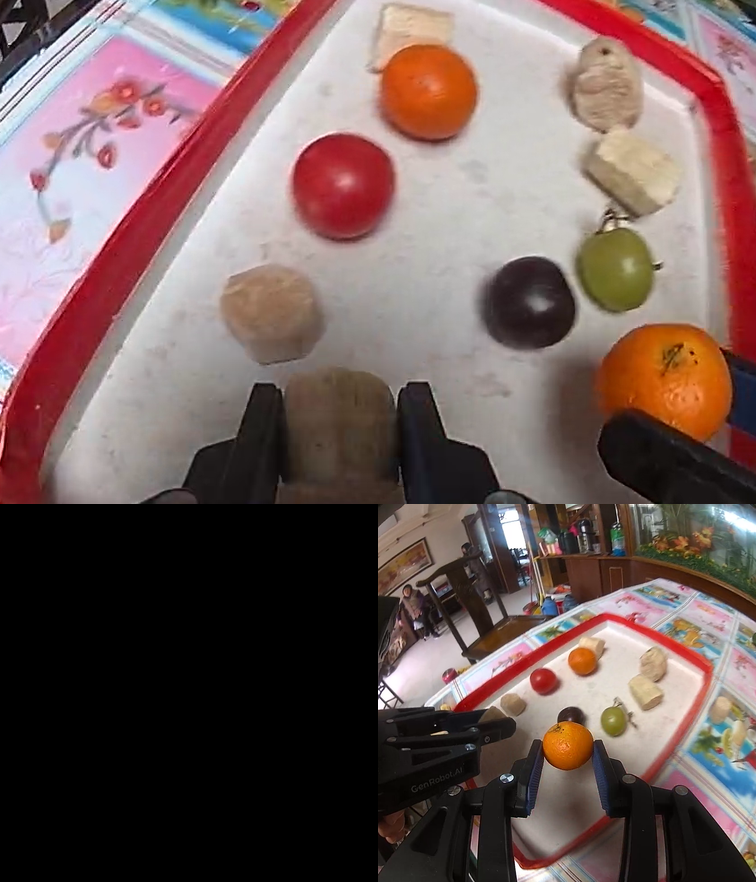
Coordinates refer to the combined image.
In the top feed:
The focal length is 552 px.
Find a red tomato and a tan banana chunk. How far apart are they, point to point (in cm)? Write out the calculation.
Red tomato: pixel (345, 186), depth ≈ 15.3 cm
Tan banana chunk: pixel (340, 422), depth ≈ 10.2 cm
Difference in the image plane ≈ 5.1 cm
Depth difference = 15.3 − 10.2 = 5.1 cm
Distance = √(difference in the image plane² + depth difference²) = √(5.1² + 5.1²) = 7.2 cm
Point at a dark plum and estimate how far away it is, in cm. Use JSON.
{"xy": [527, 302], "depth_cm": 14.7}
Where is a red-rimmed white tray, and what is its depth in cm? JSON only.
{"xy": [729, 141], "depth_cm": 20.9}
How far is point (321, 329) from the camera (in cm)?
15.5
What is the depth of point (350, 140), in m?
0.158
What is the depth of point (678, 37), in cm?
29.5
